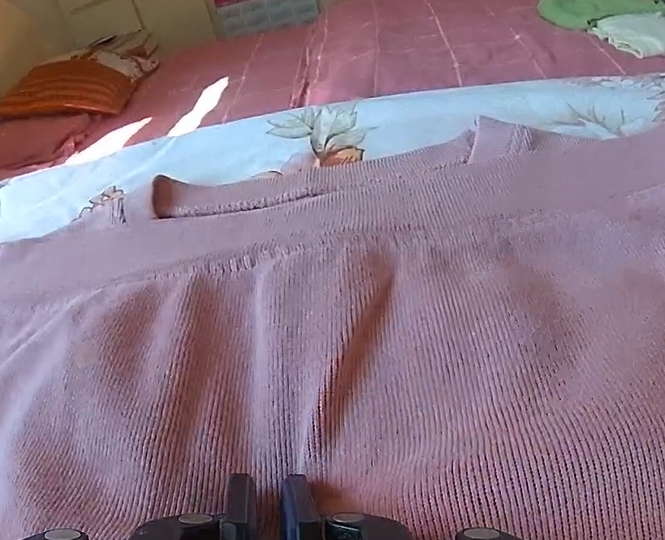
At what distance from the camera does pixel column 307, row 0 appear? Use inches.
=> About 86.7 inches
what is distance of pixel column 10, row 232 to the camera
Use inches.
=> About 13.4 inches
Distance from camera to pixel column 636, row 348: does it exceed 20 inches? (Y/N)
=> N
Can you tell me whether pixel column 429, row 160 or pixel column 409, row 512 is closer to the camera?
=> Pixel column 409, row 512
Distance from camera to pixel column 572, row 255: does it exceed 11 inches? (Y/N)
=> N
What's the camera depth reading for pixel column 525, row 509? Use inches.
=> About 5.6 inches
